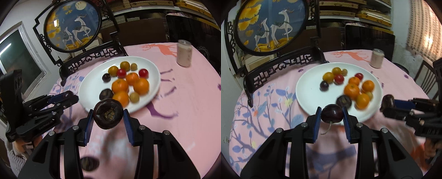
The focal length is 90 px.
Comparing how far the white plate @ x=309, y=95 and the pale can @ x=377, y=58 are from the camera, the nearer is the white plate.
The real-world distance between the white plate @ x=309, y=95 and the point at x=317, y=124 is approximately six inches.
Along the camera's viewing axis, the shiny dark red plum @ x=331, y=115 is four inches out.
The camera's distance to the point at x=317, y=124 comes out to three inches.
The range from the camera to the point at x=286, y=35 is ten inches.
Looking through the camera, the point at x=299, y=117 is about seven inches away.
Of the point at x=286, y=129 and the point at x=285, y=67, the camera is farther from the point at x=285, y=67.
